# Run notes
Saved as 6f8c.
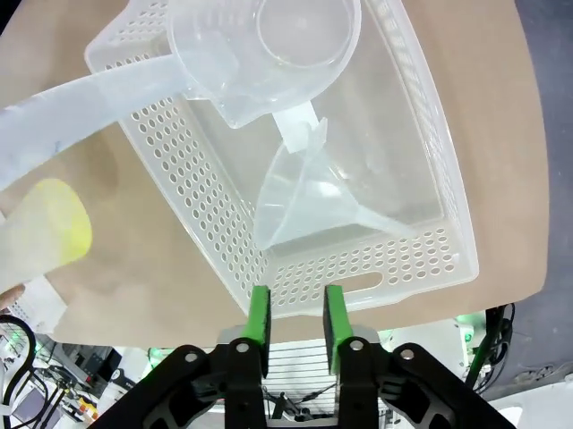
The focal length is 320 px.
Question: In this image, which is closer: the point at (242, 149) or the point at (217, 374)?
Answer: the point at (217, 374)

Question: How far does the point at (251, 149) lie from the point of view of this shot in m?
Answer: ~0.295 m

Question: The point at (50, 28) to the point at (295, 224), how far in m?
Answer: ~0.373 m

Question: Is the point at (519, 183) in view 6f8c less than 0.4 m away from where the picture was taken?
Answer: yes

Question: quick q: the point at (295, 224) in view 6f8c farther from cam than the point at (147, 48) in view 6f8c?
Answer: yes

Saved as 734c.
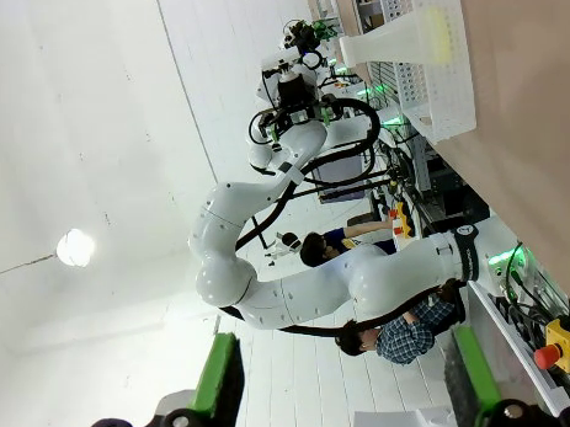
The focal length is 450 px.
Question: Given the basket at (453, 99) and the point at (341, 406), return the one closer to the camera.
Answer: the basket at (453, 99)

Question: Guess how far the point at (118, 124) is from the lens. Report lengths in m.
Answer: ~4.253 m

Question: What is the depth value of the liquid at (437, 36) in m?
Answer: ~0.578 m

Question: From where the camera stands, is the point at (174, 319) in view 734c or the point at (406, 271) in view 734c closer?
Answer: the point at (406, 271) in view 734c

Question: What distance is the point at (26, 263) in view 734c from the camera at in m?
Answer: ~4.464 m

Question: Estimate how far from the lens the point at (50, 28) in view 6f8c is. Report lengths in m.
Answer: ~0.258 m

